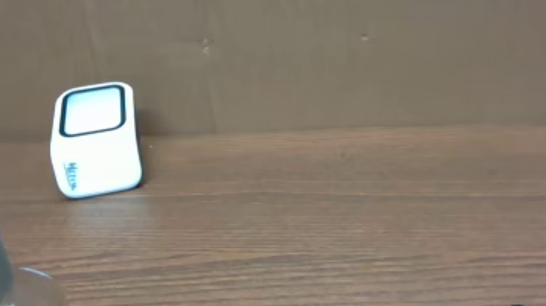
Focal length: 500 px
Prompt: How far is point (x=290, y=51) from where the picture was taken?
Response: 59.1 centimeters.

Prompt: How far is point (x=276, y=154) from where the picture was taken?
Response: 58.1 centimeters.

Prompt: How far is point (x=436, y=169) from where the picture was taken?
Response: 51.7 centimeters.

